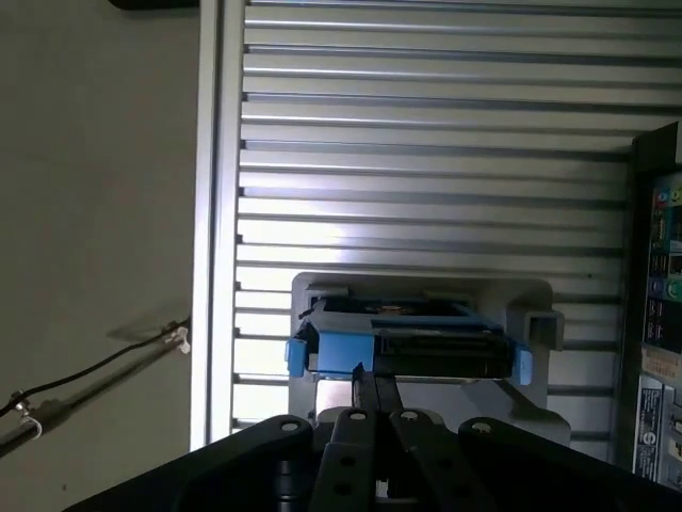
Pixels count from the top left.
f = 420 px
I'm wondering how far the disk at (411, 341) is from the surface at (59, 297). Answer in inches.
50
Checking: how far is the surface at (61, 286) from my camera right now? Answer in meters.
1.18
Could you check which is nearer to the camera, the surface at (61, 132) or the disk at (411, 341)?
disk at (411, 341)
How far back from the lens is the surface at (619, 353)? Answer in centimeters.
35
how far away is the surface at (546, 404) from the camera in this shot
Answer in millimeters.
353
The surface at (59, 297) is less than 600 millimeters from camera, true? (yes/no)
No
